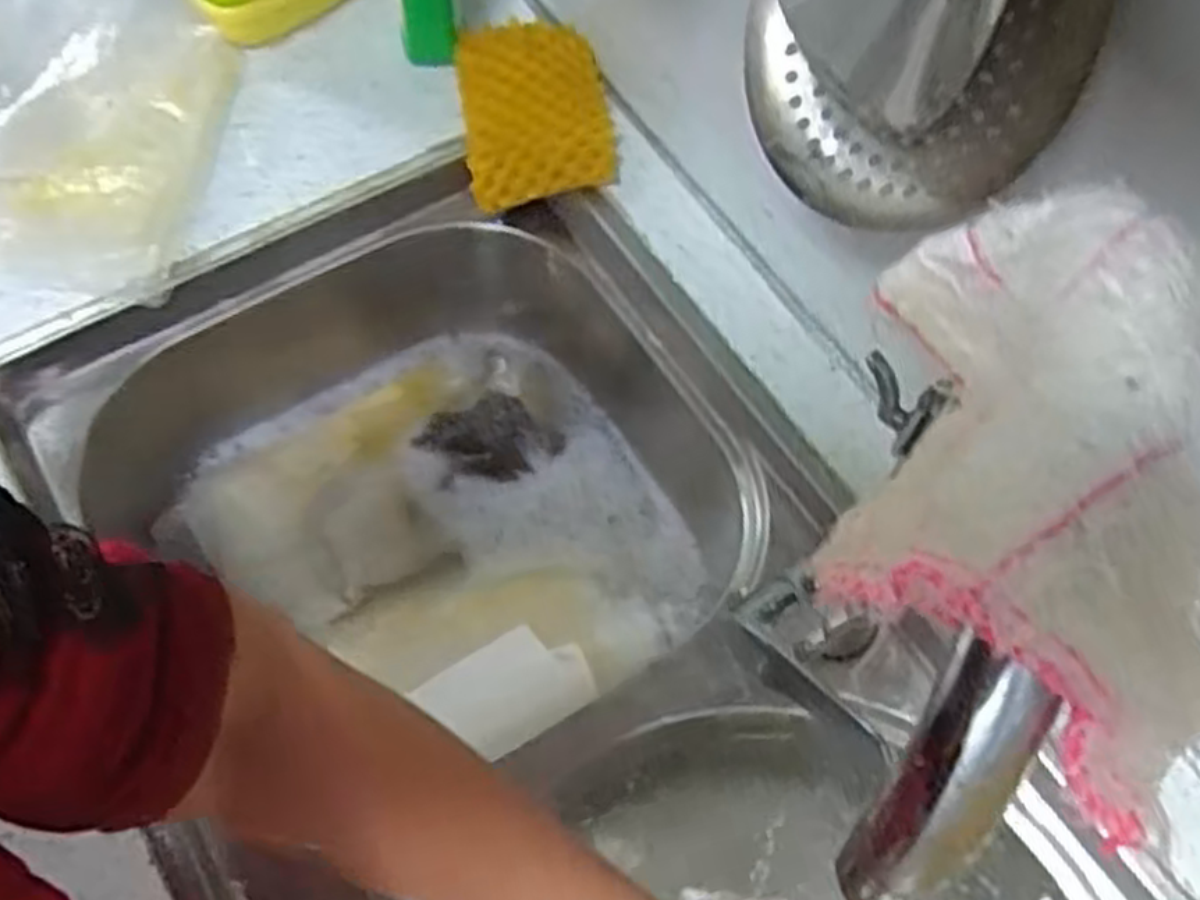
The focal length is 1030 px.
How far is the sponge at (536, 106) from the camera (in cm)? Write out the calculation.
Endpoints: (519, 21), (550, 201)
Physical size ~ 11.6 cm
Size in the image = sqrt((550 - 519)**2 + (201 - 21)**2) = 183 px
Depth = focal length * physical size / size in the image = 1030 * 11.6 / 183 = 65.3 cm
